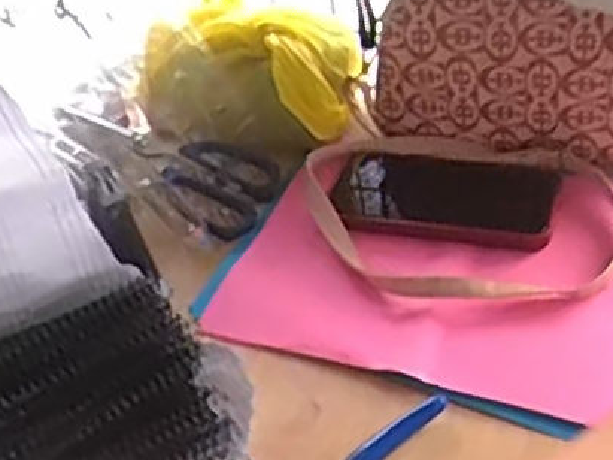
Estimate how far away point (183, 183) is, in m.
0.741
